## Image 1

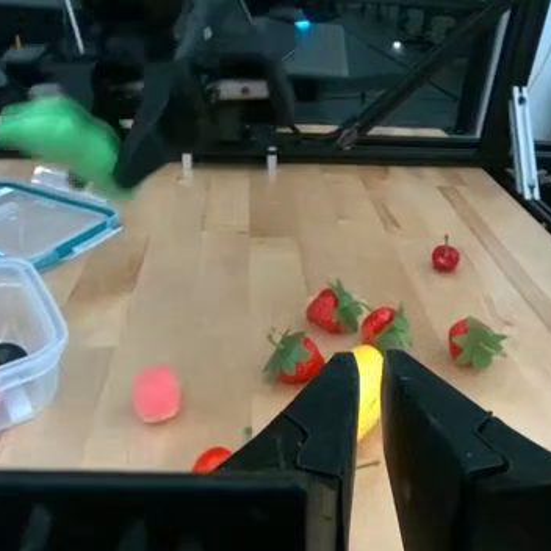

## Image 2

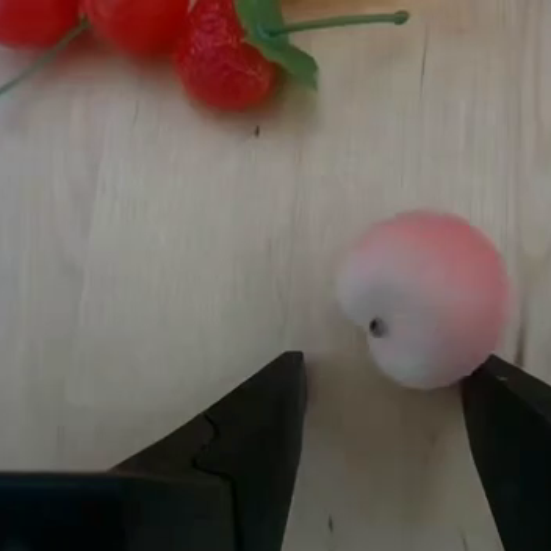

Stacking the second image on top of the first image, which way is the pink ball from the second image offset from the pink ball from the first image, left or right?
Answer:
Right
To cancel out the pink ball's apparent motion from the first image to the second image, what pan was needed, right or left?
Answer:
Right
